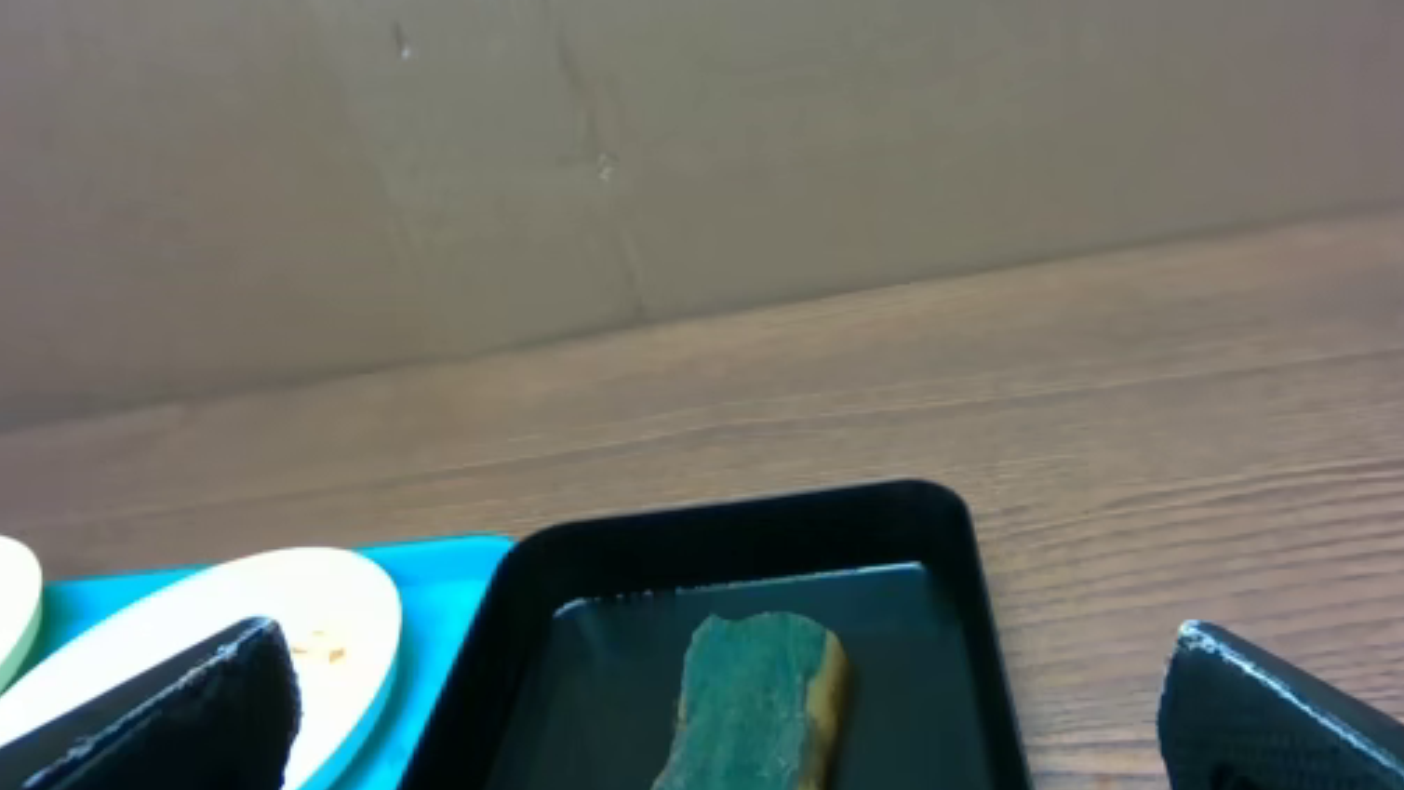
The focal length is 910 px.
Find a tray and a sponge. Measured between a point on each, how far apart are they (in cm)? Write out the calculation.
Tray: at (542, 749), depth ≈ 32.3 cm
Sponge: at (766, 665), depth ≈ 29.8 cm
Gap across the image ≈ 8.8 cm
Depth gap = 32.3 - 29.8 = 2.5 cm
Straight-line distance = √(gap across the image² + depth gap²) = √(8.8² + 2.5²) = 9.1 cm
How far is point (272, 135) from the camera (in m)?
0.62
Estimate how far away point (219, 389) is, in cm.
73.1
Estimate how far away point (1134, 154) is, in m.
0.57
